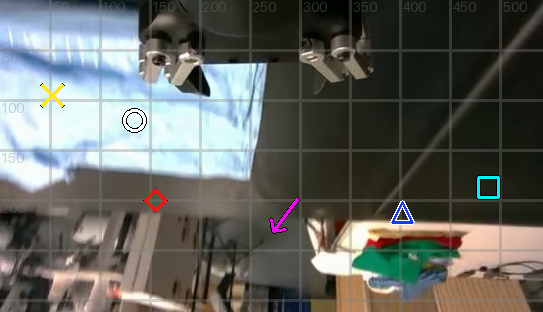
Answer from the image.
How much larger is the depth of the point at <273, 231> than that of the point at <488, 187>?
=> 257.9 cm
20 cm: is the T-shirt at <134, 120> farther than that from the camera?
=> yes
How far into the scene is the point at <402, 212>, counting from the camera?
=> 60.8 cm
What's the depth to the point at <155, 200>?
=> 59.4 cm
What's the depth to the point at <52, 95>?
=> 34.4 cm
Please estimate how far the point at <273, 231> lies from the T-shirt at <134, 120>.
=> 286.0 cm
